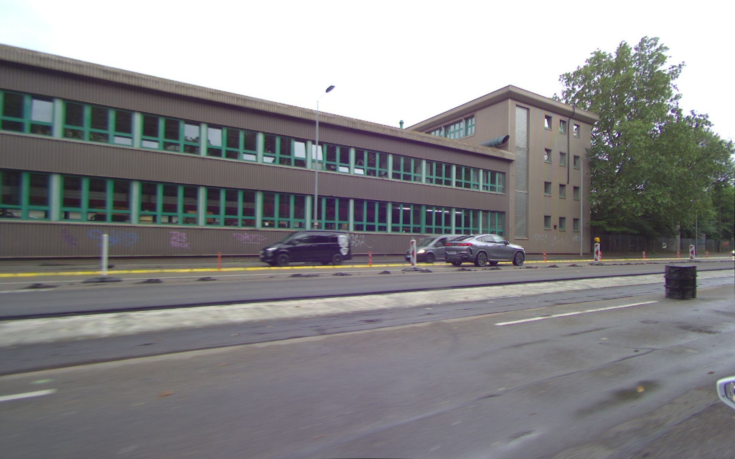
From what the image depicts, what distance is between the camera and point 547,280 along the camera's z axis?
44.2 feet

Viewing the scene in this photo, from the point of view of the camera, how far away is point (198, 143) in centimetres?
2408

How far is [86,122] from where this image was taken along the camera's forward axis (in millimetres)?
20981

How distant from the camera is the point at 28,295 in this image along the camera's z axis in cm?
686

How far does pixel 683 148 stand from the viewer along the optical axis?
4391 centimetres

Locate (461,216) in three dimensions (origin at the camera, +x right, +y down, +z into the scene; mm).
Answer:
(8742, -1479, 35927)

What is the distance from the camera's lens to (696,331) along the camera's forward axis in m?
6.24

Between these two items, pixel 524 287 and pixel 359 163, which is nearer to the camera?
pixel 524 287

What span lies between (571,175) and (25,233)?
49651 millimetres

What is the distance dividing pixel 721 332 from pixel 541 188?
38.8m

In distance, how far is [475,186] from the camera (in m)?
37.1

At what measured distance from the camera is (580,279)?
14093mm

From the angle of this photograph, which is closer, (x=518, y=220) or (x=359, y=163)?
(x=359, y=163)

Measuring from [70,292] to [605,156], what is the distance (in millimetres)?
53207

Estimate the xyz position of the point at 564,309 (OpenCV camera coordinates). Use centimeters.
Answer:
(403, 155, 783)

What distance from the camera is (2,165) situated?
19660 millimetres

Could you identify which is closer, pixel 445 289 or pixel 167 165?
pixel 445 289

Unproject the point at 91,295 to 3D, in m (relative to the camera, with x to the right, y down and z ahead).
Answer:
(-5.30, 1.15, 7.15)

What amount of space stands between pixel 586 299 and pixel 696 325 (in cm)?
253

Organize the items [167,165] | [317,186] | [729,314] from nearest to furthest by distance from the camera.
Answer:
[729,314] < [167,165] < [317,186]

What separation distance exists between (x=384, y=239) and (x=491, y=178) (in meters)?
16.3

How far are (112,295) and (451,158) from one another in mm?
31552

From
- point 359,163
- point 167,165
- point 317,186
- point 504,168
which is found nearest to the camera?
point 167,165
